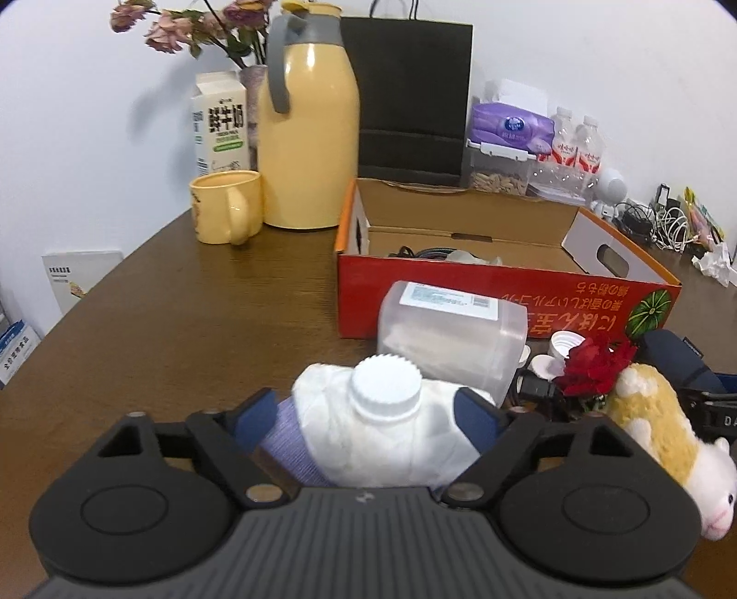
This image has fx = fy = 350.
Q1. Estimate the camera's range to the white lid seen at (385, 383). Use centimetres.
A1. The white lid seen at (385, 383) sits about 17.5 centimetres away.

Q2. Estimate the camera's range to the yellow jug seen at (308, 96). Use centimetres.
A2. The yellow jug seen at (308, 96) sits about 34.7 centimetres away.

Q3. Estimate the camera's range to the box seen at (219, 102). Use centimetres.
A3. The box seen at (219, 102) sits about 41.4 centimetres away.

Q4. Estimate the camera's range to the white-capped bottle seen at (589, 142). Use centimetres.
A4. The white-capped bottle seen at (589, 142) sits about 53.0 centimetres away.

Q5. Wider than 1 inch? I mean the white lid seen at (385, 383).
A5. yes

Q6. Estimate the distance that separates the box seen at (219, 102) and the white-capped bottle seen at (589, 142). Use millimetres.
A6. approx 684 millimetres

